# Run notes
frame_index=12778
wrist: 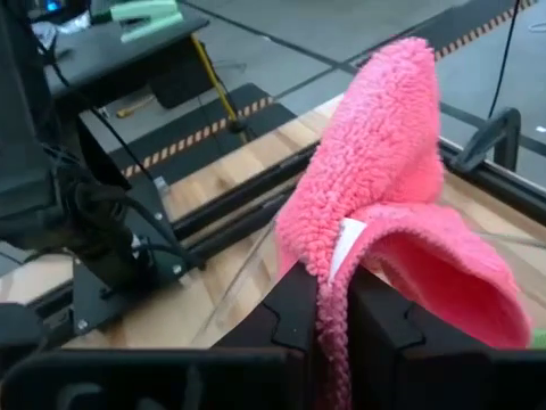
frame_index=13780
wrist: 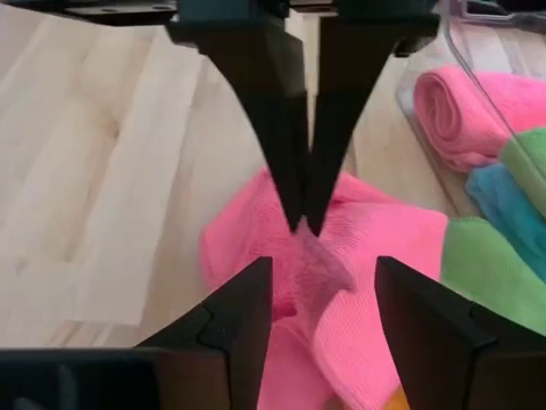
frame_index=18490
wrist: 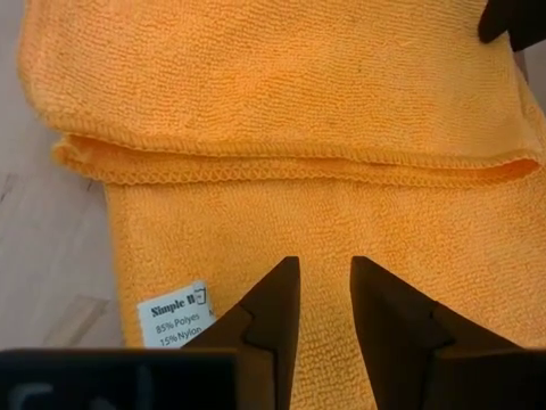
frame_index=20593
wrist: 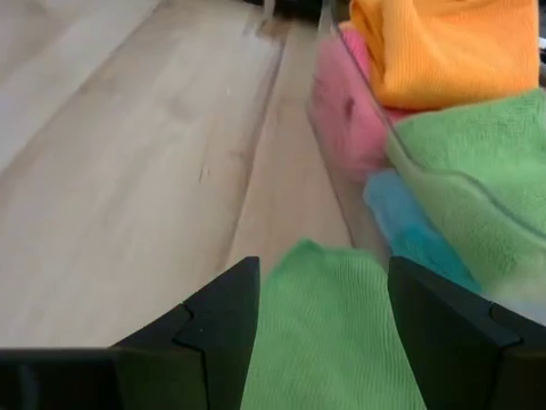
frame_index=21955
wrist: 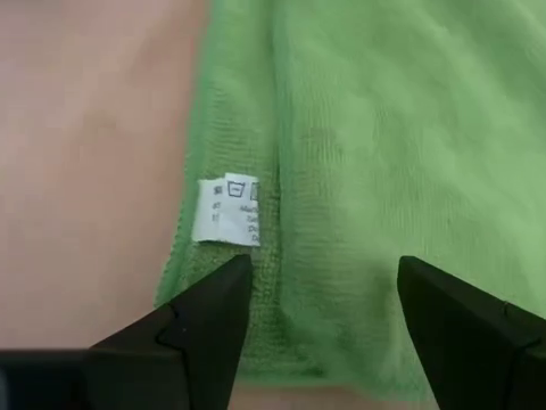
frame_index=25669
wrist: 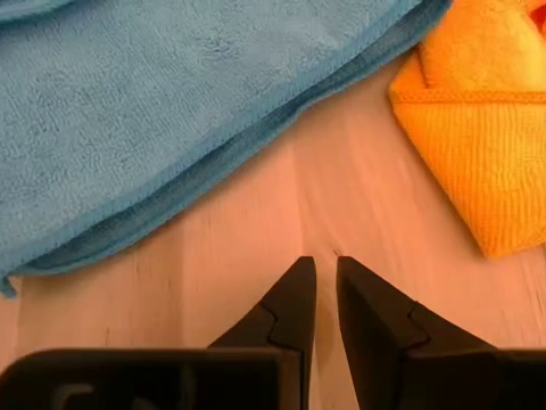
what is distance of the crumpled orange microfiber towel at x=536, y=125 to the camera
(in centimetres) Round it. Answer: approx. 13cm
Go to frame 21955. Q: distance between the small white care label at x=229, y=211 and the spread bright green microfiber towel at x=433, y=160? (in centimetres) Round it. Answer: approx. 7cm
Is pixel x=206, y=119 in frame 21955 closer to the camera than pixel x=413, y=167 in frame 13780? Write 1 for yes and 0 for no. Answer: 1
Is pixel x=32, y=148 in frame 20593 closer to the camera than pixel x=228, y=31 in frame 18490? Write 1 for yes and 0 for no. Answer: 0
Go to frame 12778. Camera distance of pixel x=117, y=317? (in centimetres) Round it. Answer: approx. 40cm
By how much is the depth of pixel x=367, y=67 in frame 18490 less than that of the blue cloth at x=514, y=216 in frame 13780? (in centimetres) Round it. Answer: 10cm
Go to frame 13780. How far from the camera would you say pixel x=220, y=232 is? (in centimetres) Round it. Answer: approx. 25cm
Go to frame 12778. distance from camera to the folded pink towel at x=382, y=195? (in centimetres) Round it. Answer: approx. 11cm
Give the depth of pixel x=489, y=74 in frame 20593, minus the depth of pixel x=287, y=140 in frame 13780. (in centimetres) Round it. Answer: 10cm
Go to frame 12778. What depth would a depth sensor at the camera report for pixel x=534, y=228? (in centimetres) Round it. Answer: approx. 32cm
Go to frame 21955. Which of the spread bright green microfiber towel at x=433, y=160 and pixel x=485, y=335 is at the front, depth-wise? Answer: pixel x=485, y=335
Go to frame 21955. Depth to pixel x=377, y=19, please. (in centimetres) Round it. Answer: approx. 14cm
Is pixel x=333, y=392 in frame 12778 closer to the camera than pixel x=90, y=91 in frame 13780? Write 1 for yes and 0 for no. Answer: 1
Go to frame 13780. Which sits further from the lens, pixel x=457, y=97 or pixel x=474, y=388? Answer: pixel x=457, y=97
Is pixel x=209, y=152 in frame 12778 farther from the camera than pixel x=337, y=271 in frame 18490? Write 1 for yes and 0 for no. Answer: 1
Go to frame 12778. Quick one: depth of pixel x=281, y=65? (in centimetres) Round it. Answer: approx. 294cm
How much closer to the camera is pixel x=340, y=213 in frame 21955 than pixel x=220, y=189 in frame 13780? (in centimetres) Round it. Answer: 16cm
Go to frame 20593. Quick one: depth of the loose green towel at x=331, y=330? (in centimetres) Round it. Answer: approx. 18cm
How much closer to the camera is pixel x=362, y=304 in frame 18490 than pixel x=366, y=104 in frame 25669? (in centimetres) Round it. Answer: 5cm
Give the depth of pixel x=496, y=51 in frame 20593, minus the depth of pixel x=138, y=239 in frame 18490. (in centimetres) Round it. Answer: 11cm
